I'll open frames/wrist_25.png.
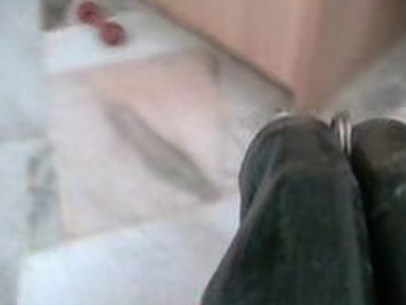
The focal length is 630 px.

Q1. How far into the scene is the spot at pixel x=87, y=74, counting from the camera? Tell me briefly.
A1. 107.4 centimetres, roughly.

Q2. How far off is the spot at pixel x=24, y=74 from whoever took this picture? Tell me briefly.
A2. Its depth is about 107.6 centimetres.

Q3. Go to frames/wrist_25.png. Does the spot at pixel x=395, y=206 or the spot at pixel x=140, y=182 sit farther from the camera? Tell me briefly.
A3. It's the spot at pixel x=140, y=182.

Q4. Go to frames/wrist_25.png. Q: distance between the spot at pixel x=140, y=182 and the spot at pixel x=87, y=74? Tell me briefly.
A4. approx 23.2 centimetres

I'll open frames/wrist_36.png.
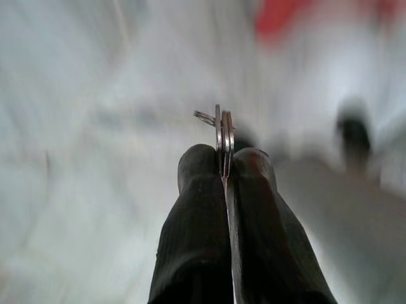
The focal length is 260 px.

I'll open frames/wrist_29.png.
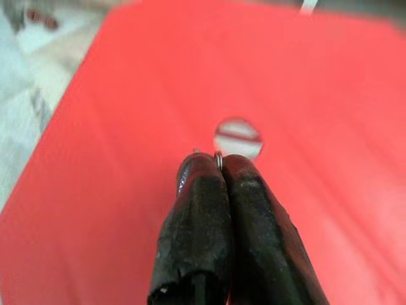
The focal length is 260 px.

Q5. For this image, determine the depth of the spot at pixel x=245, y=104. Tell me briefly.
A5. It's about 16.9 centimetres away.

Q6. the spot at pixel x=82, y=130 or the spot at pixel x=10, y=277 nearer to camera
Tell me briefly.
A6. The spot at pixel x=10, y=277 is closest.

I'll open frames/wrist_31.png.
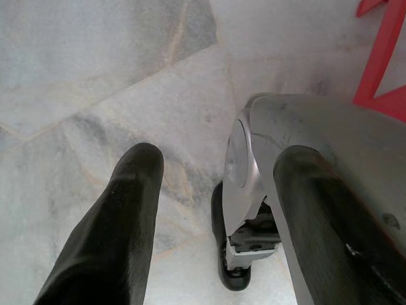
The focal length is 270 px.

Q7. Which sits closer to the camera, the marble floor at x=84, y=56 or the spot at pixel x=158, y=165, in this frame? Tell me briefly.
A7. Should be the spot at pixel x=158, y=165.

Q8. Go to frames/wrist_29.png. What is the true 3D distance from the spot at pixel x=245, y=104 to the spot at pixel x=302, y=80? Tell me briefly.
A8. Roughly 4.3 centimetres in a straight line.

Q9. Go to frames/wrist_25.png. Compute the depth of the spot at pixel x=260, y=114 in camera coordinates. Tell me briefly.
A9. About 101.8 centimetres from the camera.

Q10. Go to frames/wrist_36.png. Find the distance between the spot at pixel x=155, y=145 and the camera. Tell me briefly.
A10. Depth: 69.0 centimetres.

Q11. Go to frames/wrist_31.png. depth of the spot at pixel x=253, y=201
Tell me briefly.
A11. About 25.4 centimetres from the camera.

